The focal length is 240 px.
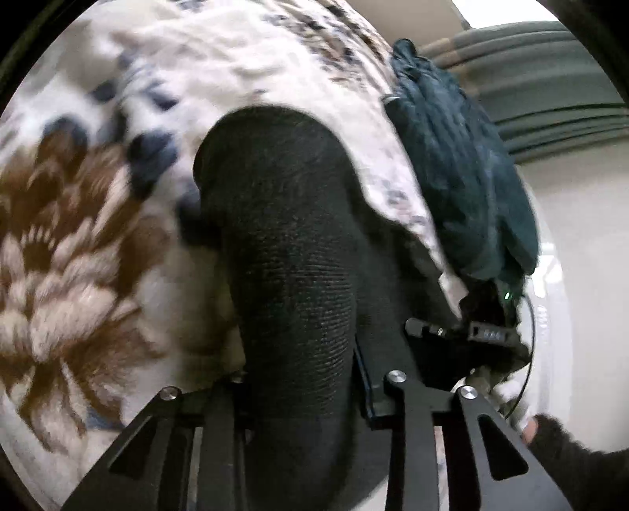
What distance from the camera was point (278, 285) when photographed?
0.067m

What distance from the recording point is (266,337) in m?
0.067

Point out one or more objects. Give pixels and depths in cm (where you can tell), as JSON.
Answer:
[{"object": "floral fleece blanket", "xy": [78, 251]}, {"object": "dark teal garment", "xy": [460, 177], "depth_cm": 40.1}]

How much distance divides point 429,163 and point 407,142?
59mm

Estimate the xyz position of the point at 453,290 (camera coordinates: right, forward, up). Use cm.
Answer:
(32.3, 49.8, -5.4)

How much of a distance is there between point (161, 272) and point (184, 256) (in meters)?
0.015

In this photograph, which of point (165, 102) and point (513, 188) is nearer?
point (165, 102)

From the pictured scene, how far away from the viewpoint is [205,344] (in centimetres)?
10.9

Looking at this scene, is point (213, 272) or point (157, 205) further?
point (213, 272)

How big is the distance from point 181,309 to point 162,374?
0.111ft

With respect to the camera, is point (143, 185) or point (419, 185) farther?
point (419, 185)

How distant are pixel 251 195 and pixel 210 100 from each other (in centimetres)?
12.0

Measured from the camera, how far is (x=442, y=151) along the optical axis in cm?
40.4

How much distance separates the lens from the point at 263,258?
0.223ft

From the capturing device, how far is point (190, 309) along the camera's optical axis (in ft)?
0.347

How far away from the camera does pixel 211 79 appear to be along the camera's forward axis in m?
0.124

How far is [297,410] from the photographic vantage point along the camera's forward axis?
64mm

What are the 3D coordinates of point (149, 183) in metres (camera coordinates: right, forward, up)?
(-0.084, 0.094, 0.042)
